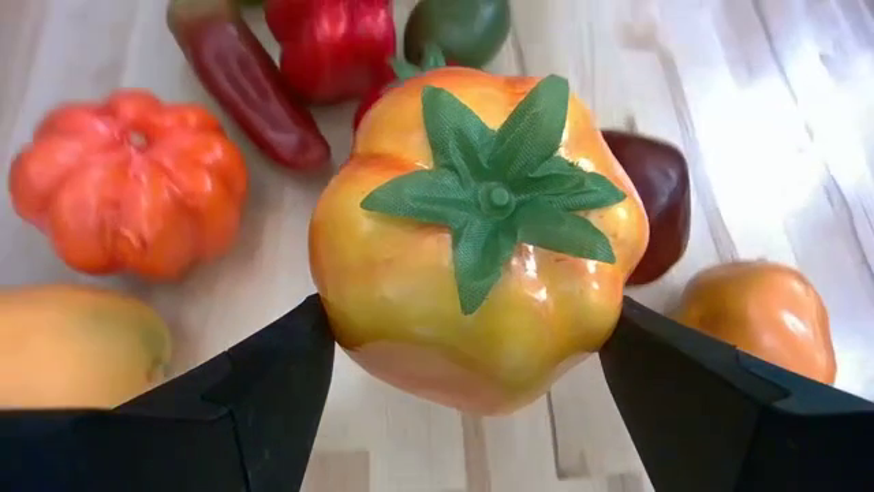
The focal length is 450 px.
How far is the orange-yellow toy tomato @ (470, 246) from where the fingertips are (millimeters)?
35
